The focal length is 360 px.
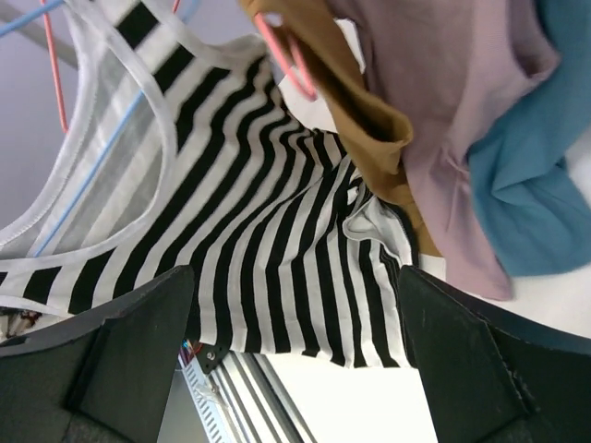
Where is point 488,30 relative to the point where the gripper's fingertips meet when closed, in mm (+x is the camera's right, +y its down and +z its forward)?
(140, -161, 111)

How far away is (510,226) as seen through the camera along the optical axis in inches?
15.50

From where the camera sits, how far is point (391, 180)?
0.47 m

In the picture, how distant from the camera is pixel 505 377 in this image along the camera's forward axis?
7.4cm

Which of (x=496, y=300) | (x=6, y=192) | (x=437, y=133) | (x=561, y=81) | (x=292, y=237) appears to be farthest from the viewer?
(x=6, y=192)

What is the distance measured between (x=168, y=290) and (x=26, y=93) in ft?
2.23

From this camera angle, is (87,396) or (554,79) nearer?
(87,396)

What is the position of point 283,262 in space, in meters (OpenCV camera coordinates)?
(-0.022, 0.054, 0.530)

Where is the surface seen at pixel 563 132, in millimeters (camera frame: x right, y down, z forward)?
(235, -83, 317)

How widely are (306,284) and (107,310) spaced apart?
1.453 feet

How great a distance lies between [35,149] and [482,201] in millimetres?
739

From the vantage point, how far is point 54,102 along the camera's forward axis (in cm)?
62.9

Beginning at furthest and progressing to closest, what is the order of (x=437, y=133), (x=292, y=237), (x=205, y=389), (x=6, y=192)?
(x=6, y=192)
(x=205, y=389)
(x=292, y=237)
(x=437, y=133)

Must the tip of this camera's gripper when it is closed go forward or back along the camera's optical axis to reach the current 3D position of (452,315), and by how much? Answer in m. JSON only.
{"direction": "back", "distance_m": 0.051}

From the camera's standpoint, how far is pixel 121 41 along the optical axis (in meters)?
0.27

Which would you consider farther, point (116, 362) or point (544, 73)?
point (544, 73)

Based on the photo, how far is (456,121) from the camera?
1.188 feet

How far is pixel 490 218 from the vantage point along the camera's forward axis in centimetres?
40.1

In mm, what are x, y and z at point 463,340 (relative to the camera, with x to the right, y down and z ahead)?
(42, 30, 93)

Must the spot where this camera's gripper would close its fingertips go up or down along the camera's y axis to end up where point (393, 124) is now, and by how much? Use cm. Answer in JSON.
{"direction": "up", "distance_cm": 12.1}

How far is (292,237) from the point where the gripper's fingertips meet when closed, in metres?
0.37

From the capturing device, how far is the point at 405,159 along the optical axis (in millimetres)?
462

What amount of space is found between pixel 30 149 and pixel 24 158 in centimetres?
1.9

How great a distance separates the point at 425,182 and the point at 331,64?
220mm

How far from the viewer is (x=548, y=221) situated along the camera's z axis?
37.6 cm

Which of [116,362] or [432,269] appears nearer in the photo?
[116,362]

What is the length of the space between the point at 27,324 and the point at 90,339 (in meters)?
0.83
